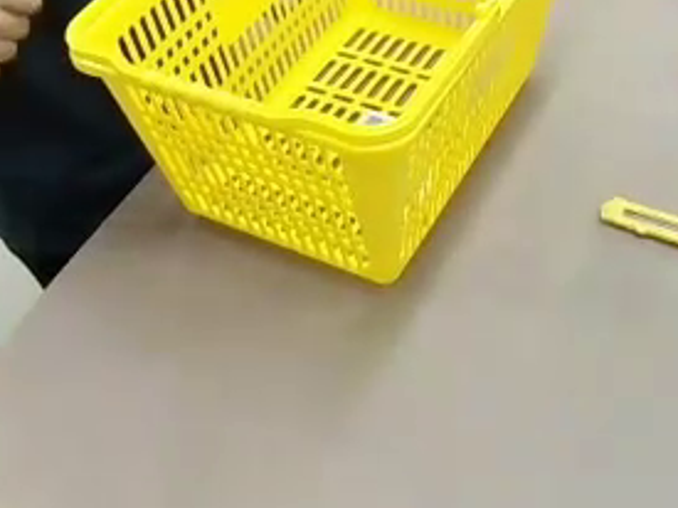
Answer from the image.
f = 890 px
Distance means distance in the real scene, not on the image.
Prompt: Determine the distance from pixel (191, 442) to pixel (196, 316).
Response: approx. 101 mm

Prompt: Pixel (410, 430) is less than 1000 mm from camera, true? Write 1 for yes and 0 for no.
Response: 1

Prompt: Compute the depth of pixel (151, 1) in camera coordinates.
Response: approx. 614 mm

Prompt: How far off is pixel (196, 316) from whoever took this picture?
Response: approx. 648 mm

Prompt: Now determine: pixel (538, 242) or pixel (363, 141), which is farther from the camera?
Response: pixel (538, 242)

